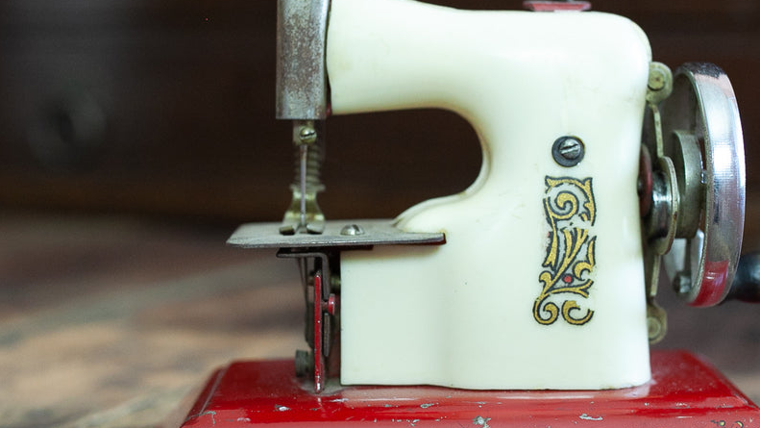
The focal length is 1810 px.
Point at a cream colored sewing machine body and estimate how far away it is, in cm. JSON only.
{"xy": [520, 206], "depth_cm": 43.2}
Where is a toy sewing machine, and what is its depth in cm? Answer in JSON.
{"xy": [488, 299], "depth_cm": 43.2}
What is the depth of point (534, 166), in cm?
43.3
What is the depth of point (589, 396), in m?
0.430
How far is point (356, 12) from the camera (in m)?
0.431
